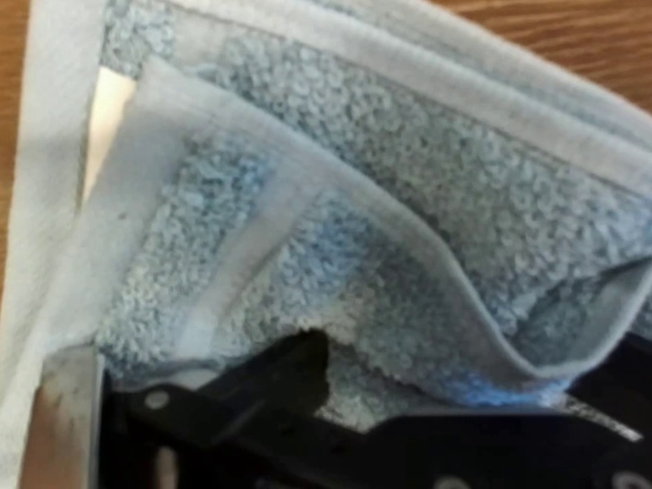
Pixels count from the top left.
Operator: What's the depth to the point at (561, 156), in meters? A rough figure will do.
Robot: 0.11 m
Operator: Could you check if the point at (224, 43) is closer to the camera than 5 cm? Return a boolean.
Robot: False
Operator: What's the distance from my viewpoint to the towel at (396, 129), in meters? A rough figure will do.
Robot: 0.11 m
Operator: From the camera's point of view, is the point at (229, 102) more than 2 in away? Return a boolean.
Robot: True
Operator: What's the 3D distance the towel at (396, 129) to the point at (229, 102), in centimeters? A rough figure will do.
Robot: 4 cm
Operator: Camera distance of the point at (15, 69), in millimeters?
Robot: 112 mm
